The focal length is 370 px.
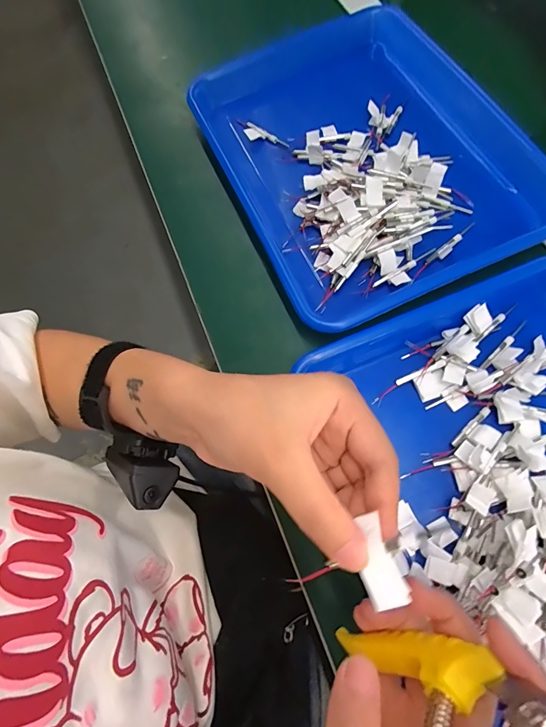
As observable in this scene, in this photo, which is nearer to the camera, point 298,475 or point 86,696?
point 298,475

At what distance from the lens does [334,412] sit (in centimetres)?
18.0

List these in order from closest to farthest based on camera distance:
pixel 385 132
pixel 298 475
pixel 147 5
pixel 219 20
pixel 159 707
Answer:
pixel 298 475, pixel 159 707, pixel 385 132, pixel 147 5, pixel 219 20

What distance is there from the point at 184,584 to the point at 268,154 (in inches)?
16.28

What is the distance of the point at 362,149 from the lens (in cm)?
37.1

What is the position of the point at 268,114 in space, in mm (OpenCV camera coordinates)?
(-6, -291, 437)

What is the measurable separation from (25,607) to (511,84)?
205.5 centimetres

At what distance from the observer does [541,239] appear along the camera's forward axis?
296 mm

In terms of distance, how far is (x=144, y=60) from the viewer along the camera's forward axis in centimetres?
47.5

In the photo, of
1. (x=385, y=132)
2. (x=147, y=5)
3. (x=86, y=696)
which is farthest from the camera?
(x=147, y=5)

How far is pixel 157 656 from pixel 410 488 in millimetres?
196

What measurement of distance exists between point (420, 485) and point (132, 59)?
0.589m

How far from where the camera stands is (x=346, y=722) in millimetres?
132

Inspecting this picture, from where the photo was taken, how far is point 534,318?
297 millimetres

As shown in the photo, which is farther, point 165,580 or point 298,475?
point 165,580

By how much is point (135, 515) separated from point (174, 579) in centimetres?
6.2

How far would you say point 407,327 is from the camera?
0.292 metres

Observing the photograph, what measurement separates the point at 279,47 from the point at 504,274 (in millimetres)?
343

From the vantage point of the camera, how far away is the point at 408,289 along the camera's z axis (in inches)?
11.55

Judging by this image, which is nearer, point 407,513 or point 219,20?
point 407,513

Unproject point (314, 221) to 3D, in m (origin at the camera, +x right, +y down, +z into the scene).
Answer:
(0.038, -0.131, 0.345)

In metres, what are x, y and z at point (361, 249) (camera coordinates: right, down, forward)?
(0.074, -0.095, 0.315)

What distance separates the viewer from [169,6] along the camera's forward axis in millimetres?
880
